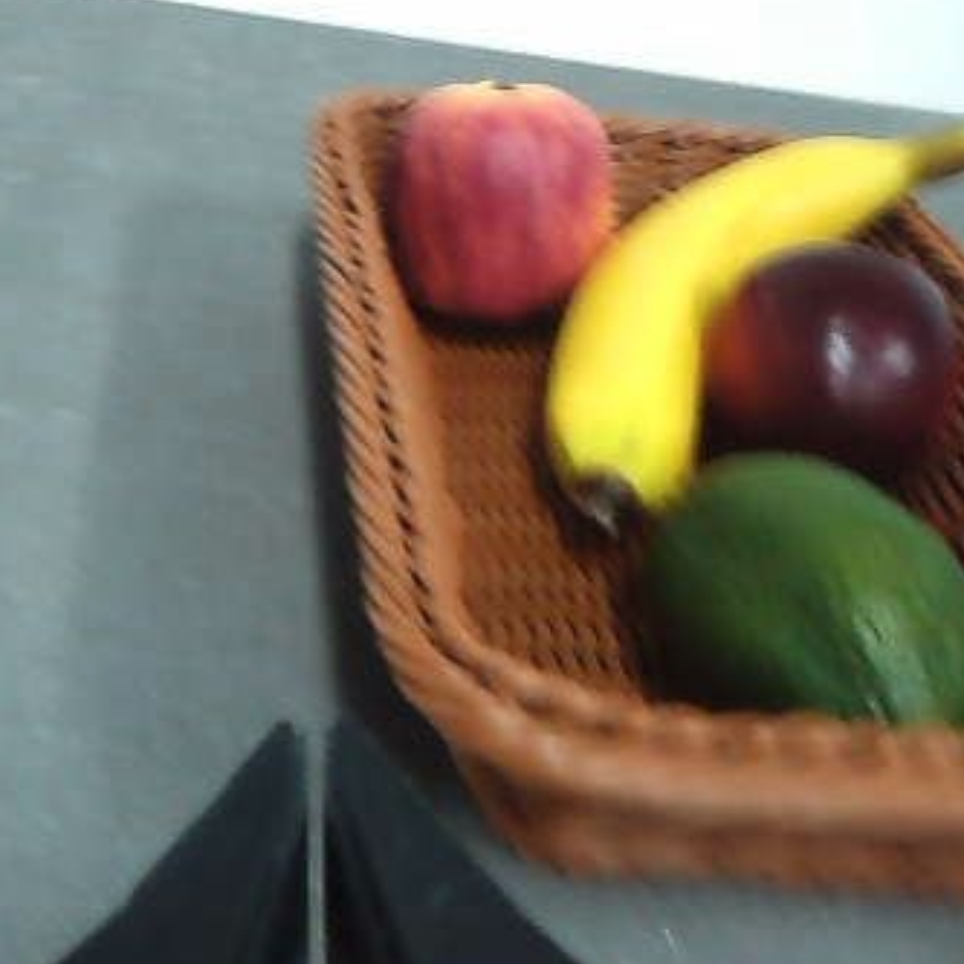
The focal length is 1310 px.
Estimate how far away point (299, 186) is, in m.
0.527
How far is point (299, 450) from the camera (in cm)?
37.3
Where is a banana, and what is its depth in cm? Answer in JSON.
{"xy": [626, 354], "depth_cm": 34.4}
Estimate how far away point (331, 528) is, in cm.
34.4
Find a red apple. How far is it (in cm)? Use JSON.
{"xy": [505, 175], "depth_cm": 38.0}
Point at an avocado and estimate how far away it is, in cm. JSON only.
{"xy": [800, 589], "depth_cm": 25.3}
